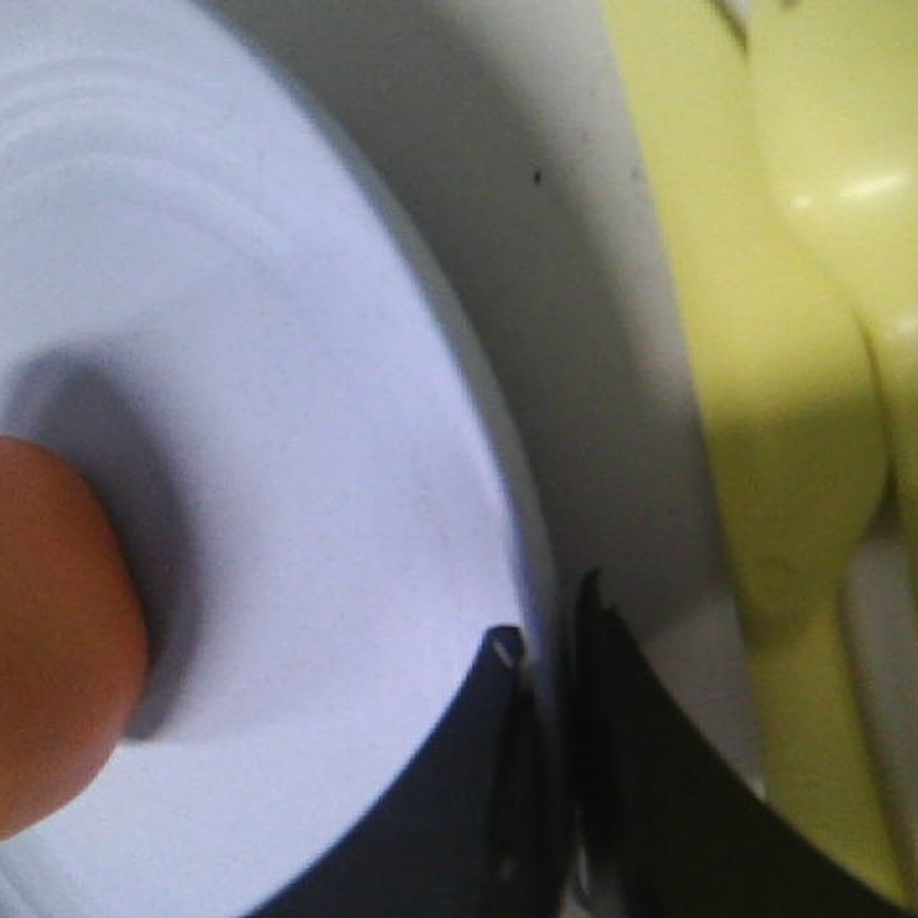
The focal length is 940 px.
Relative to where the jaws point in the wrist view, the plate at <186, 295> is 3.9 cm up.
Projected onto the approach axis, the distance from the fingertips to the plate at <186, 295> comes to 5.1 cm.
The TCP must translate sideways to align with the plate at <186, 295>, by 6.0 cm to the left.
